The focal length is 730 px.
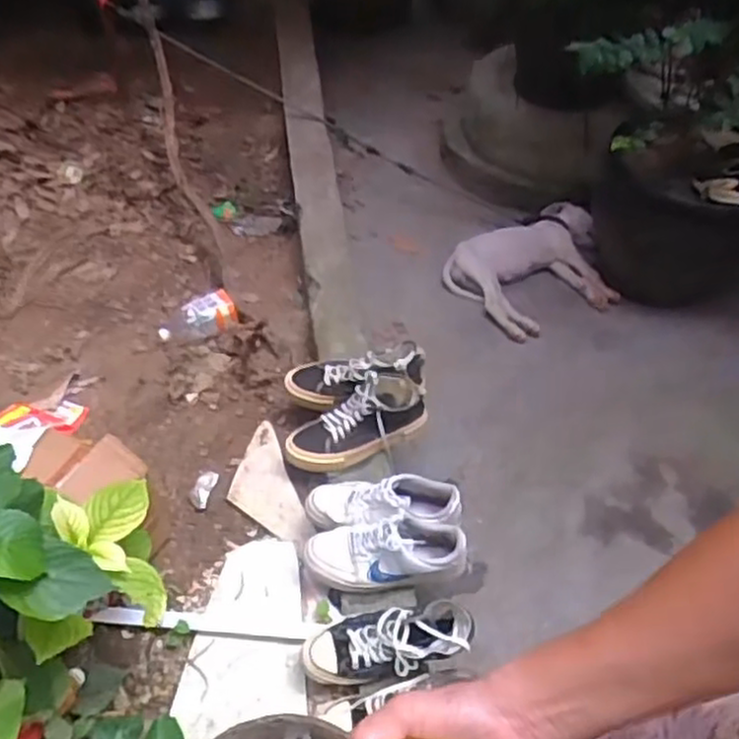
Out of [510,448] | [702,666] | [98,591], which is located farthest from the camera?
[510,448]

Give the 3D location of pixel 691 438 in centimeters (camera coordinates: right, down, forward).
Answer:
(71.9, 16.4, 164.2)

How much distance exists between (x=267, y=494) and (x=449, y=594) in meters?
0.40

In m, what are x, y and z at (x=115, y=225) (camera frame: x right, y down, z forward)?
(-0.618, -0.339, 1.810)

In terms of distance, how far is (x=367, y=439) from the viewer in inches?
53.18

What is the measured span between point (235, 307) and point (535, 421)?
741 millimetres

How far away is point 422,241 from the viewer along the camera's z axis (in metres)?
1.99

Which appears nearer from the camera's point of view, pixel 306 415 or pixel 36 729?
pixel 36 729

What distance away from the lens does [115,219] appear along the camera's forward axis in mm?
1824

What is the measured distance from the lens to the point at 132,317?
1671mm

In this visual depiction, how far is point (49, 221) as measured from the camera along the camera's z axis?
5.854 ft

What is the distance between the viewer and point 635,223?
2.03 meters

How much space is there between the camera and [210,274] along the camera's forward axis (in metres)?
1.74

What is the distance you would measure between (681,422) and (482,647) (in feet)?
2.42

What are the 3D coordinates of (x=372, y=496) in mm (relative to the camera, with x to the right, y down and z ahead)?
(5, 221, 1221)

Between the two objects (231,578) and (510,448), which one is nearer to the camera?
(231,578)

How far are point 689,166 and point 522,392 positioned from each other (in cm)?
66.2

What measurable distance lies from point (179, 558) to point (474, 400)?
2.611ft

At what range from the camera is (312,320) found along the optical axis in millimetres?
1637

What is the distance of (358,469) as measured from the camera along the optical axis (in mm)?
1365

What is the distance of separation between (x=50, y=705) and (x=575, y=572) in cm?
95.9

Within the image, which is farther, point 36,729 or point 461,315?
point 461,315

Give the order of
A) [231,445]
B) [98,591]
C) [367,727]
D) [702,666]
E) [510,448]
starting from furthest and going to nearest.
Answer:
[510,448] > [231,445] > [98,591] > [367,727] > [702,666]
